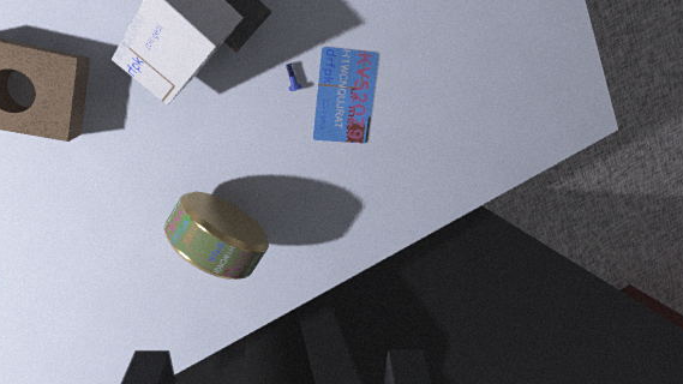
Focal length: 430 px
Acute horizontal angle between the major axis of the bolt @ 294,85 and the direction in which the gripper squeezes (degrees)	74
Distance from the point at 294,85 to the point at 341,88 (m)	0.05
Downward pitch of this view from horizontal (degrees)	67
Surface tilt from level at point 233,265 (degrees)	23
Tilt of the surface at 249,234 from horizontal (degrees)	90
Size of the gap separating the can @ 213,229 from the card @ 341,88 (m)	0.09
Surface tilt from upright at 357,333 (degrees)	0
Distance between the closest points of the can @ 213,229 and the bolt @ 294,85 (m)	0.12
